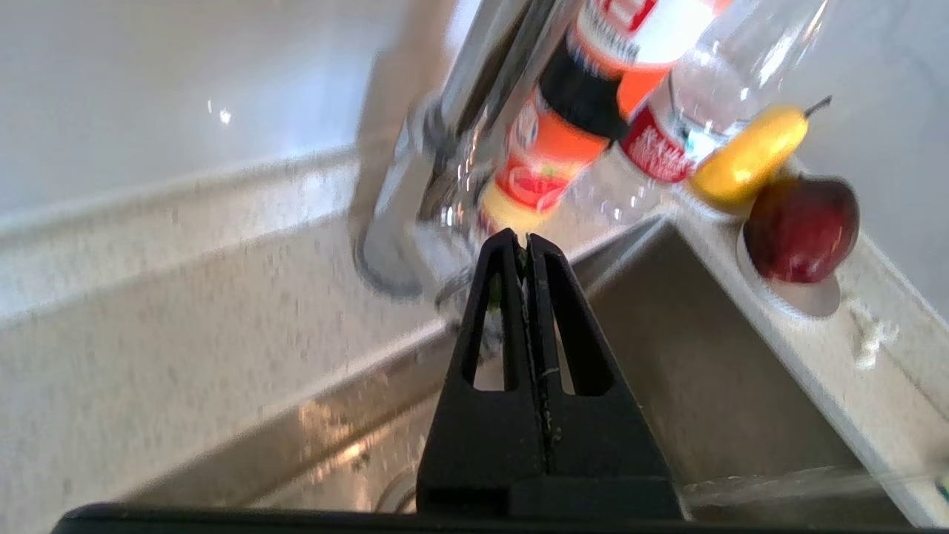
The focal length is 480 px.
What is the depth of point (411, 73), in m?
0.24
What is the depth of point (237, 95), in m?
0.19
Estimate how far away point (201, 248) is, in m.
0.23
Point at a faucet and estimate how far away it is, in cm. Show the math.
Position in the image: (417, 245)
Opposite edges: (406, 117), (498, 153)
Span in pixels = sqrt((498 - 406)**2 + (153 - 117)**2) = 99 px
Real span ~ 4.1 cm
Distance = focal length * real span / span in pixels = 480 * 4.1 / 99 = 19.9 cm
